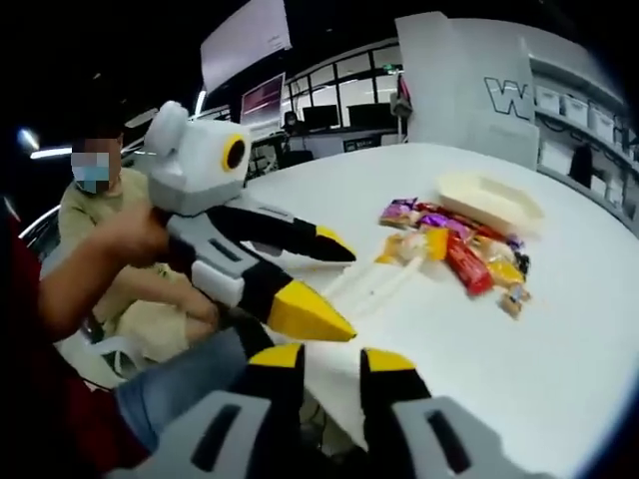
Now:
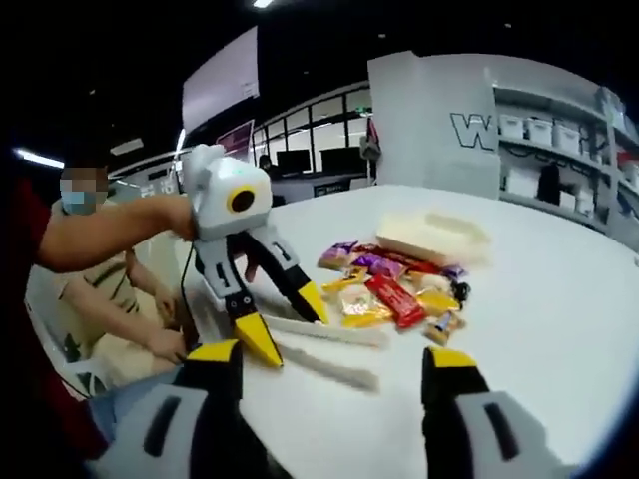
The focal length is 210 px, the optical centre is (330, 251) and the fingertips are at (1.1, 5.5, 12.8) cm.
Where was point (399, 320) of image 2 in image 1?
[470, 286]
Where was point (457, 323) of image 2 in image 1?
[526, 296]
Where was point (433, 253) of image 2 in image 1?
[498, 220]
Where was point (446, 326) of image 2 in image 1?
[519, 298]
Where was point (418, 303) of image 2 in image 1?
[488, 271]
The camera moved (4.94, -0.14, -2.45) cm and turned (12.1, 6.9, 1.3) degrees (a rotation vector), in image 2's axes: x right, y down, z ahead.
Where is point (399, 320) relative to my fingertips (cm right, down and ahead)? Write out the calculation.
In image 1: (470, 286)
Lens distortion: too large to triangulate
Estimated depth ≈ 17.8 cm
Right of the camera ≈ 6.4 cm
Down from the camera ≈ 6.4 cm
From the fingertips = (right, down, depth) − fingertips = (6.4, 6.4, 17.8) − (1.1, 5.5, 12.8) = (5.3, 0.9, 5.0) cm
Would the fingertips close on that exact spot? no
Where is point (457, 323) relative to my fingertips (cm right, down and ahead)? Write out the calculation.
In image 1: (526, 296)
Lens distortion: too large to triangulate
Estimated depth ≈ 16.3 cm
Right of the camera ≈ 12.0 cm
Down from the camera ≈ 6.9 cm
From the fingertips = (right, down, depth) − fingertips = (12.0, 6.9, 16.3) − (1.1, 5.5, 12.8) = (10.9, 1.4, 3.5) cm
Would the fingertips close on that exact spot? no
